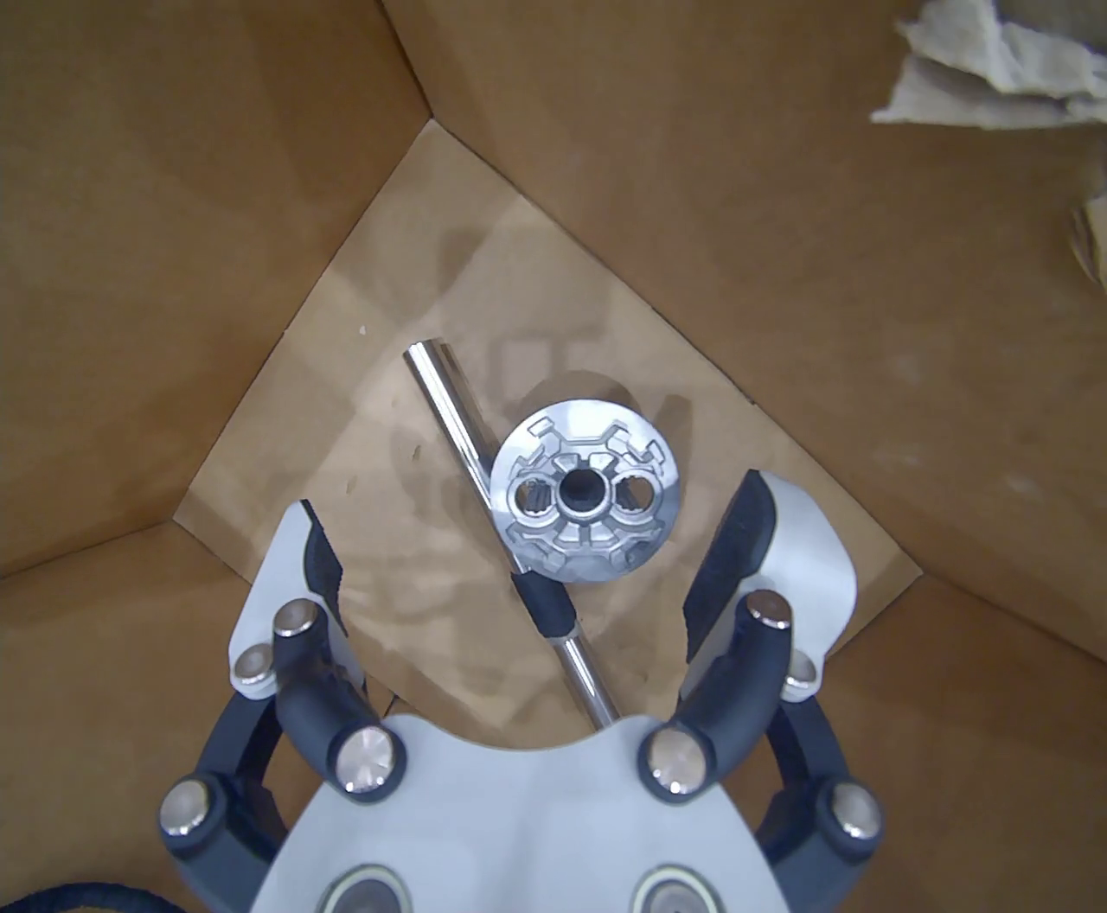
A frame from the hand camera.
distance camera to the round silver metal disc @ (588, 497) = 119 mm
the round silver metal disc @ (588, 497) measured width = 55 mm
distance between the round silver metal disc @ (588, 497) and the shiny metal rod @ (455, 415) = 73 mm
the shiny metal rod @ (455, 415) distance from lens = 166 mm
